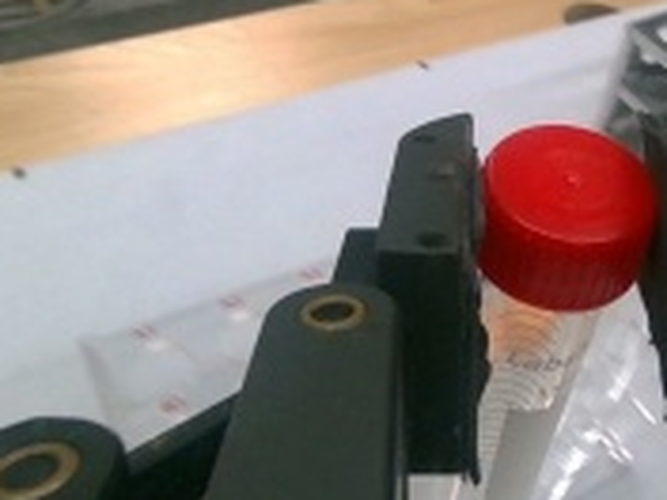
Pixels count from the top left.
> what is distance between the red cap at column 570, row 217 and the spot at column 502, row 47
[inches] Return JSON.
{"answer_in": 14.9}
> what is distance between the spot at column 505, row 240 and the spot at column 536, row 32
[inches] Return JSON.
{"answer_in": 17.1}
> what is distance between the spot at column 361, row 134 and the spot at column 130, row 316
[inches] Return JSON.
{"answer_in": 5.4}
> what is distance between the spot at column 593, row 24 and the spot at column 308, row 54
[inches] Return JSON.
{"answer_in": 6.7}
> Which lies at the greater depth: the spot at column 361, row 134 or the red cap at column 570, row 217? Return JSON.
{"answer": "spot at column 361, row 134"}
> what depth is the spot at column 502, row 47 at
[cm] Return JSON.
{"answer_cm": 44.8}
